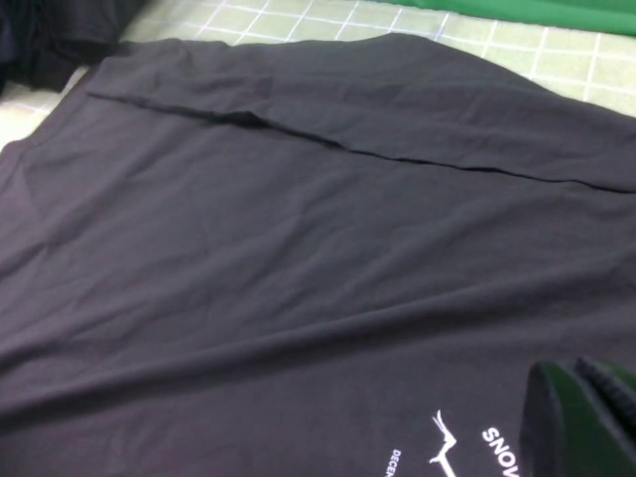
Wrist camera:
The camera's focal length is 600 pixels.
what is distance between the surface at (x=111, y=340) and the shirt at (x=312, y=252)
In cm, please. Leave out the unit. 15.2
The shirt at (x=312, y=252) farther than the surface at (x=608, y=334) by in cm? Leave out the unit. 7.4
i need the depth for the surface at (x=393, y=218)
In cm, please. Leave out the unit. 44.0
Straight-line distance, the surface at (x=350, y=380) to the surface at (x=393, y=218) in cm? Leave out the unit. 12.8
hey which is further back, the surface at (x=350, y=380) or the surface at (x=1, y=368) surface at (x=1, y=368)
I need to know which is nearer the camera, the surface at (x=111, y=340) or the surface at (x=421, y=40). surface at (x=111, y=340)
